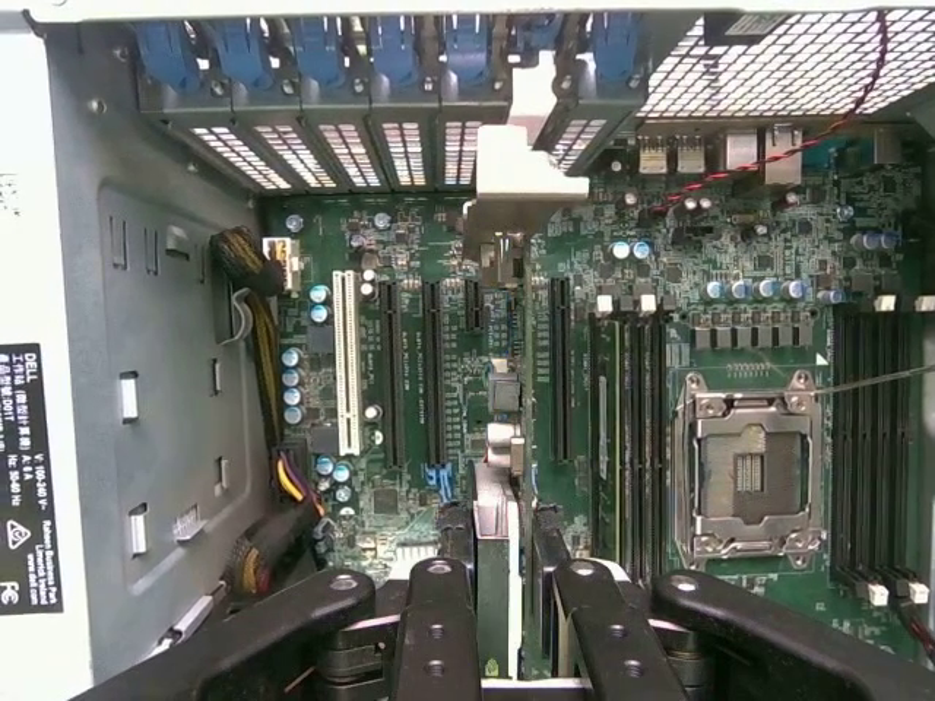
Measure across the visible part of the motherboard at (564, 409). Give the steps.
Real size ≈ 31.0 cm
Edge pixels: (284, 409), (907, 409)
Size in the image = 907 - 284 = 623 px
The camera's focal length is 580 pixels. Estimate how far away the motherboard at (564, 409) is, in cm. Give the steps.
Distance = focal length * real size / size in the image = 580 * 31.0 / 623 = 28.9 cm
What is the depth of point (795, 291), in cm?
27.7
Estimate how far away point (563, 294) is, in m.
0.275
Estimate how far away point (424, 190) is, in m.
0.276
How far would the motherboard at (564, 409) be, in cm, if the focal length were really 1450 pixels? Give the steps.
Distance = focal length * real size / size in the image = 1450 * 31.0 / 623 = 72.2 cm
